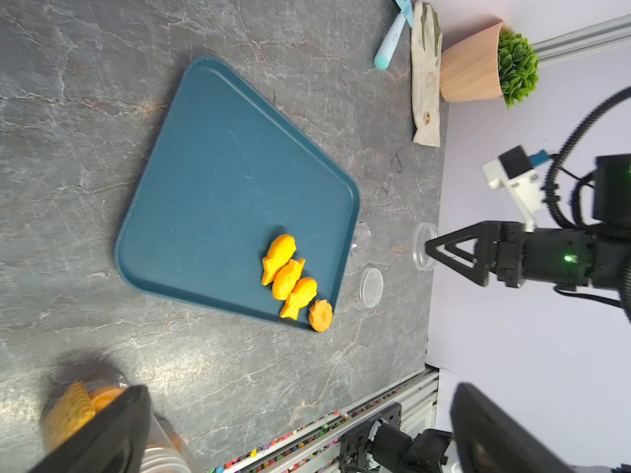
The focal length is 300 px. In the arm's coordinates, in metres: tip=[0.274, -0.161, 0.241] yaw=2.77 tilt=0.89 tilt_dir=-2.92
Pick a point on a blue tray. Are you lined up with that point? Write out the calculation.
Blue tray: at (240, 183)
Going straight down, the gripper lands at: (101, 293)
Error right in the picture ≈ 0.131 m
Error up in the picture ≈ 0.094 m
Picture right, in the arm's axes = (cos(yaw), sin(yaw)) = (cos(2.77), sin(2.77)) = (-0.932, 0.363)
Picture up, in the arm's axes = (-sin(yaw), cos(yaw)) = (-0.363, -0.932)
Move = error right × picture right + error up × picture up = 0.131 × (-0.932, 0.363) + 0.094 × (-0.363, -0.932) = (-0.156, -0.040) m
Target = tip + move = (0.274, -0.161) + (-0.156, -0.040) = (0.118, -0.201) m
Length of the move = √((-0.156)² + (-0.040)²) = 0.161 m
Lined up (within 0.02 m)? 0.161 ≥ 0.02, so no
